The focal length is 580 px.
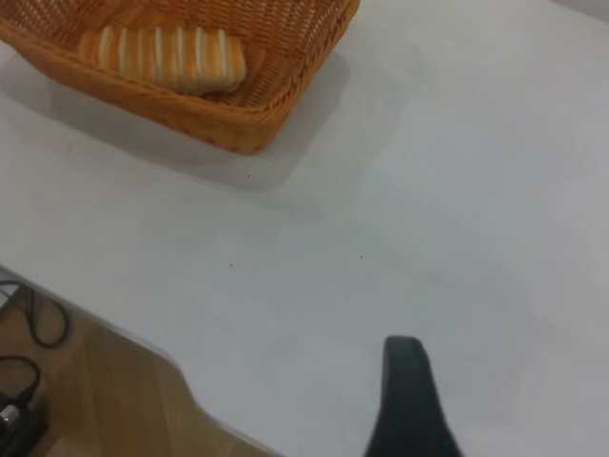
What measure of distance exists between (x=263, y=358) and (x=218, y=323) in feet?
0.14

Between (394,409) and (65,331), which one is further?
(65,331)

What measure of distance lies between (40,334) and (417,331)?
1.16 metres

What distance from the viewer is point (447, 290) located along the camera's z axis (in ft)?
1.55

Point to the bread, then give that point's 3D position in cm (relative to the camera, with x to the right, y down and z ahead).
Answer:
[162,57], at (-12.0, -15.4, 50.8)

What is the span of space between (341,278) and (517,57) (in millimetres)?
331

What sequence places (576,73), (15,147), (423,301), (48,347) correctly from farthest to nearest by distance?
(48,347) > (576,73) > (15,147) > (423,301)

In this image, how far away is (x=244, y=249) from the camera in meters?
0.48

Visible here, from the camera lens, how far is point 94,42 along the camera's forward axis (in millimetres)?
521

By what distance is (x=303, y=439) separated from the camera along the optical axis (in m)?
0.41

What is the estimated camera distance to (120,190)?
19.51 inches

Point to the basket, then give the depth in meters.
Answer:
(238, 119), 0.426 meters

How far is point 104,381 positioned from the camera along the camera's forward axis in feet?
4.31

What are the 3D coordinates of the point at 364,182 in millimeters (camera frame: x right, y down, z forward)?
(59, -46, 521)

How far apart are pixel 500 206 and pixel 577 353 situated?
14.0 centimetres

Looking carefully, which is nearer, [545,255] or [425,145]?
[545,255]

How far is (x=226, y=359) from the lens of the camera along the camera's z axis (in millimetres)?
430

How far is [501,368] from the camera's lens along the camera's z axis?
1.453 feet

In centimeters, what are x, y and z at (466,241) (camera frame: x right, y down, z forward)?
(14.3, 0.7, 49.8)
